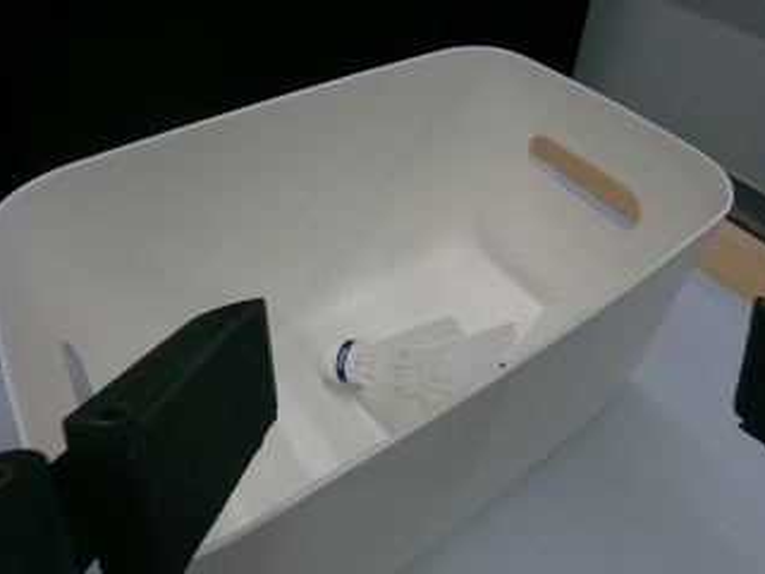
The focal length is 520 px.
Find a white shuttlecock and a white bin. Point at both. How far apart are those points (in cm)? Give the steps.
White shuttlecock: pixel (414, 369), depth: about 28.5 cm
White bin: pixel (362, 202), depth: about 31.7 cm
Difference in the image plane: about 10.3 cm
Depth difference = 31.7 - 28.5 = 3.2 cm
Total distance = sqrt(difference in the image plane^2 + depth difference^2) = sqrt(10.3^2 + 3.2^2) = 10.8 cm
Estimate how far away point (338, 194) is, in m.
0.303
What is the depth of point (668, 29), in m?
1.330
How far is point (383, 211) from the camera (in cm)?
33.3
